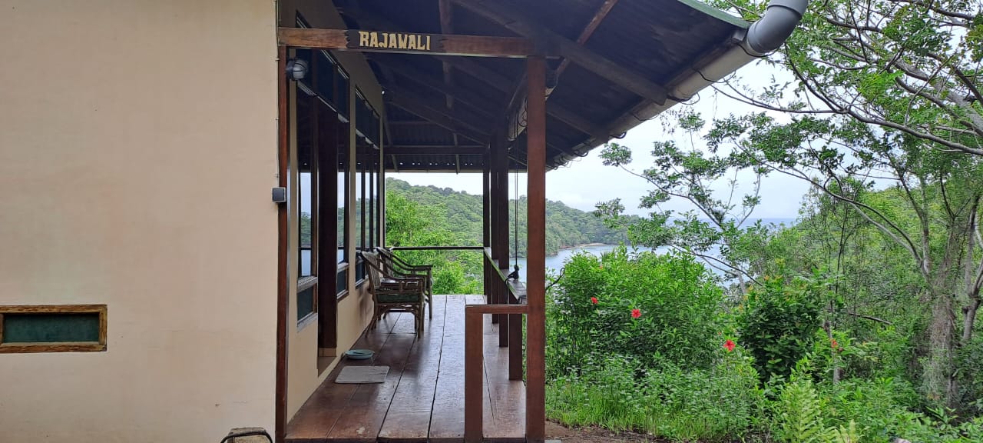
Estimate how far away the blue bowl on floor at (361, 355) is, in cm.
532.8
